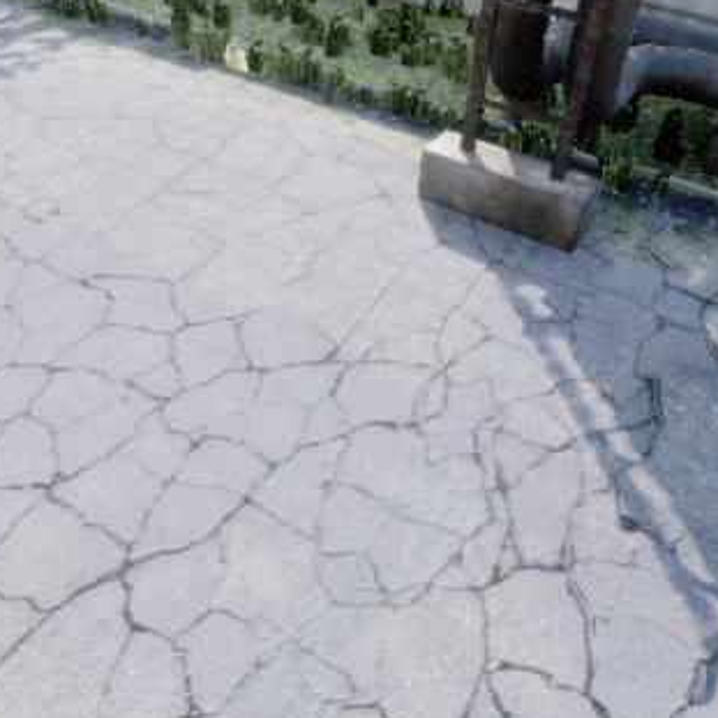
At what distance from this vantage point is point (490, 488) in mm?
5236

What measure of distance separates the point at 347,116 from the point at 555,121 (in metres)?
3.30

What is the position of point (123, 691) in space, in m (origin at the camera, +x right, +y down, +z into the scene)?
(-1.24, 1.73, 4.20)

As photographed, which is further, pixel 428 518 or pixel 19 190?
pixel 19 190

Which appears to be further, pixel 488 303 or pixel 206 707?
pixel 488 303

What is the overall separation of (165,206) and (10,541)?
3.84m

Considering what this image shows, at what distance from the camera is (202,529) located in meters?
4.90

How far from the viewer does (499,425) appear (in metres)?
5.64

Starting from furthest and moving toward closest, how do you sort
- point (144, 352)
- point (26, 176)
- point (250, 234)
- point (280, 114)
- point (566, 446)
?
point (280, 114), point (26, 176), point (250, 234), point (144, 352), point (566, 446)

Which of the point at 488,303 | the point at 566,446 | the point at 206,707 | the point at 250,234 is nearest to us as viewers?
the point at 206,707

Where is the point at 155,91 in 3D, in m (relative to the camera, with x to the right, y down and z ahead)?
(-2.69, -3.58, 9.47)

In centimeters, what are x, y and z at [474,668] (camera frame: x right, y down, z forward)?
(65, 169, 437)

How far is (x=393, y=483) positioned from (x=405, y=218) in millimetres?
3337

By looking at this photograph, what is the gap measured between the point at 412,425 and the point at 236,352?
5.14 feet

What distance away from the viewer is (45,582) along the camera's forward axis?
4601 millimetres

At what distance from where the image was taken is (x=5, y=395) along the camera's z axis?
561 cm

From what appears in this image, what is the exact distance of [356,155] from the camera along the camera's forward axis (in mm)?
8503

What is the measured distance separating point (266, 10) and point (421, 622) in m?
10.5

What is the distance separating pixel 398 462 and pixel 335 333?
1408 mm

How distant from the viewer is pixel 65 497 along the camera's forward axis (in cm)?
502

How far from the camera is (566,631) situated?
14.9ft

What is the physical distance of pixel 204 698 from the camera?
4196 mm
